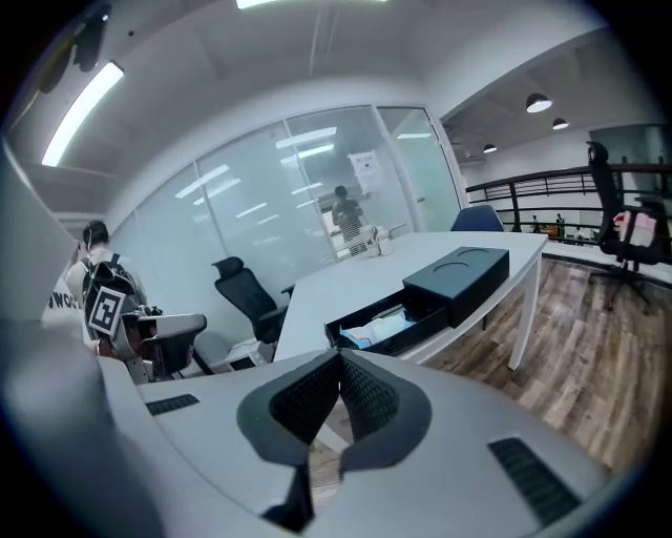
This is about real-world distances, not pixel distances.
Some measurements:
Q1. How far is the point at <462, 167> away from the point at <428, 251>? Use a full sentence.
A1. The actual distance between the point at <462, 167> and the point at <428, 251> is close to 432 cm.

Q2. I want to know how far the point at <216, 311> is from the camera. Use a full sentence.
A2. In this image, the depth of the point at <216, 311> is roughly 154 cm.

Q3. Where in the image do you see any box, and how far from the camera (in centimeters)?
A3. <466, 274>, 27 cm

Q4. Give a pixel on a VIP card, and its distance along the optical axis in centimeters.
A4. I don't see the VIP card anywhere in the frame.

